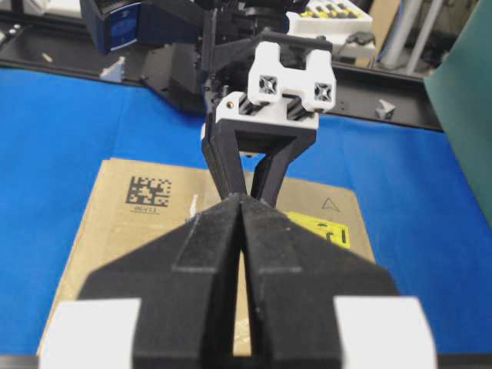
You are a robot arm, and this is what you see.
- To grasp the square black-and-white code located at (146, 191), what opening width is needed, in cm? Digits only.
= 3.0
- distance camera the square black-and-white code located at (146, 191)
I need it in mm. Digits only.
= 371
